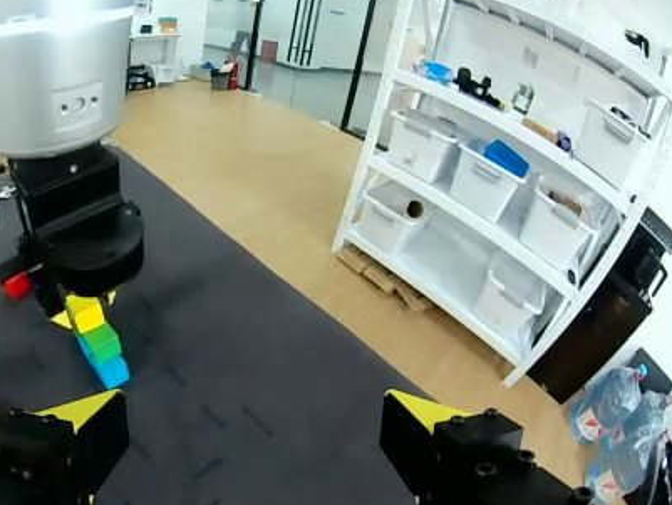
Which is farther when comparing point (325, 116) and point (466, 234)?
point (325, 116)

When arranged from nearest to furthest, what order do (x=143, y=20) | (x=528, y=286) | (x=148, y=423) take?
(x=148, y=423) < (x=528, y=286) < (x=143, y=20)

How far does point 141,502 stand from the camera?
0.740 ft

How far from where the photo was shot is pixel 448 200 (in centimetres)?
138.9

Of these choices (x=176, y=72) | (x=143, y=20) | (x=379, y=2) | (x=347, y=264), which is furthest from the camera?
(x=176, y=72)

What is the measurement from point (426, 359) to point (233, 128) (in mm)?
2470

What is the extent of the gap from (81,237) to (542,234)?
1.421 meters

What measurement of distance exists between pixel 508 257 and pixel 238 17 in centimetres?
396.4

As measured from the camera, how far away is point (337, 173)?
265.9cm

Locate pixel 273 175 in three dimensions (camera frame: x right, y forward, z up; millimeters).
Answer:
(-416, 2386, 535)

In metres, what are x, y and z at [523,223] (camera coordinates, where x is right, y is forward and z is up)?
(0.769, 1.294, 0.121)

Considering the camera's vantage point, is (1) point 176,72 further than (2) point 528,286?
Yes

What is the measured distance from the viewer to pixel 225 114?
312.3 centimetres

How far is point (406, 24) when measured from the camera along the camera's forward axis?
120.7 centimetres

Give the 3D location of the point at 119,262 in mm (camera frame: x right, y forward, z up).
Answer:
(-128, 184, -5)

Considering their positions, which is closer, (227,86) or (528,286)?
(528,286)

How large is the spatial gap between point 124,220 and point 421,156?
136.5 cm

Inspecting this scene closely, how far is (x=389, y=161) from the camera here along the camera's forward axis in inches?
59.78

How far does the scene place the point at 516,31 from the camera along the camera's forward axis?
50.94 inches

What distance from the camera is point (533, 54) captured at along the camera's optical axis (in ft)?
4.272

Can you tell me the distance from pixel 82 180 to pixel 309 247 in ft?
5.479

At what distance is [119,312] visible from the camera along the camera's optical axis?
0.382m

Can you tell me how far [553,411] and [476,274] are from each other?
0.829 metres
